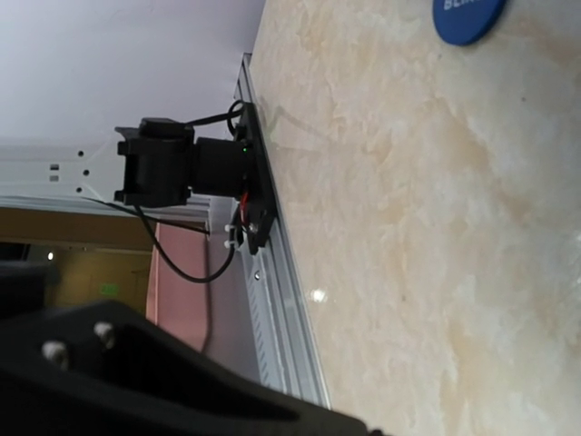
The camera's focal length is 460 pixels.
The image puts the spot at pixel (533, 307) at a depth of 5.5 inches.
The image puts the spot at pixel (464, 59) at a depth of 7.2 inches.
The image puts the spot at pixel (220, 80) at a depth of 26.2 inches.
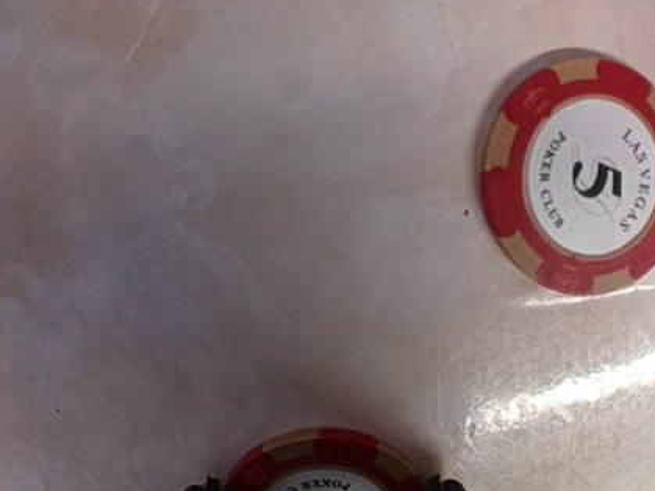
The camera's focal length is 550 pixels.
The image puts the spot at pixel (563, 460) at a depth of 3.8 inches.
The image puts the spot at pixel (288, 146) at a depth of 3.3 inches.
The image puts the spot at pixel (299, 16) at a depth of 3.2 inches.
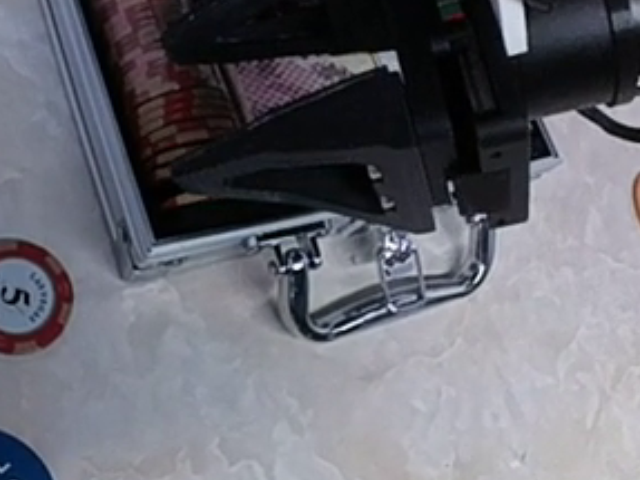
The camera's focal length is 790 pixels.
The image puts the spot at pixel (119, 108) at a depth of 10.5 inches.
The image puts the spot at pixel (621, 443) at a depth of 14.1 inches.
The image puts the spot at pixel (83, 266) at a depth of 10.5 inches.
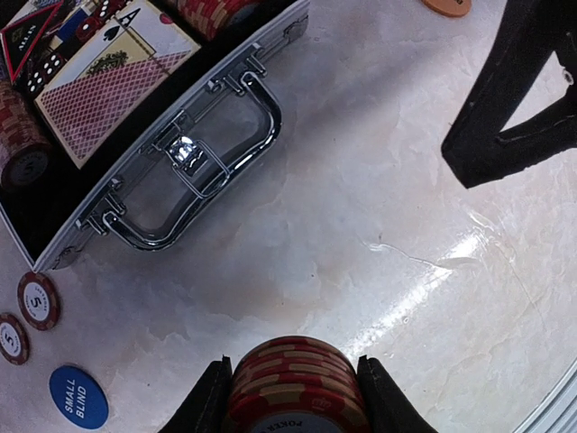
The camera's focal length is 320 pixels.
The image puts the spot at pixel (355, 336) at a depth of 6.5 inches.
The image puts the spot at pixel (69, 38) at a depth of 5.8 inches.
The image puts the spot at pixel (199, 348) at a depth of 6.4 inches.
